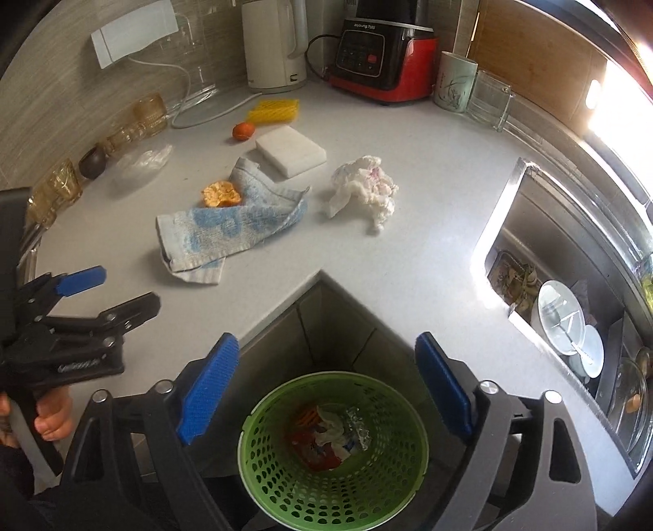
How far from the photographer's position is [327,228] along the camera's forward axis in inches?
10.14

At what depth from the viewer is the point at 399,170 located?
1.014 feet

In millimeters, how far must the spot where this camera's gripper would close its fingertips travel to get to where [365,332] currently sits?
168

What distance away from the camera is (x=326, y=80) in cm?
49.0

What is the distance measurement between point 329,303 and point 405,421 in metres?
0.226

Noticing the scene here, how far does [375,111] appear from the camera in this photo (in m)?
0.408

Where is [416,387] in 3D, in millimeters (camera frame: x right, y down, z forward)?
(119, 155, 292)

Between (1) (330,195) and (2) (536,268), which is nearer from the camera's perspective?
(1) (330,195)

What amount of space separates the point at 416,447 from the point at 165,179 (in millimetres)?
557

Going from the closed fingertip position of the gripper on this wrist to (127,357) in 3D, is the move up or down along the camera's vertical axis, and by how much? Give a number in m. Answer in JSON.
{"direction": "down", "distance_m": 0.052}

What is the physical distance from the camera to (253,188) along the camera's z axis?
0.885 feet

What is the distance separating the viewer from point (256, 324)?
0.207 meters

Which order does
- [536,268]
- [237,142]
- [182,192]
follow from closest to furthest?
[182,192] < [237,142] < [536,268]

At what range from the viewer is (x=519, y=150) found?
37.6cm

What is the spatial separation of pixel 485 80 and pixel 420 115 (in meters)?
0.195

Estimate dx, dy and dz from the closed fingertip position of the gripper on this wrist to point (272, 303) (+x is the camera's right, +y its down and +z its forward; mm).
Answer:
(-49, -7, 87)

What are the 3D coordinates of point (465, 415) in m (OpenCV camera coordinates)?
(0.044, 0.046, 0.061)

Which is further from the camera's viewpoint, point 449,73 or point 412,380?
point 449,73

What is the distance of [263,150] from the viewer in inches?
12.18

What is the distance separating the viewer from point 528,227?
1.436ft

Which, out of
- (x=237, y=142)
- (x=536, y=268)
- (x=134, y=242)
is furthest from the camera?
(x=536, y=268)

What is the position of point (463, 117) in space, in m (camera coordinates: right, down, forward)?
(0.306, -0.340, 0.427)

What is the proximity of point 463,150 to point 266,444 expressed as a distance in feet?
1.992

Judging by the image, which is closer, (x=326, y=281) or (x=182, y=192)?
(x=326, y=281)

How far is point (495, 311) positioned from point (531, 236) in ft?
1.344

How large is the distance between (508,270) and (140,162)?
74.5 centimetres

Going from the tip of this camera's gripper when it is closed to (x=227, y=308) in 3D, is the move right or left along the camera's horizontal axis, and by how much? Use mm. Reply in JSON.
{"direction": "left", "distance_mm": 90}
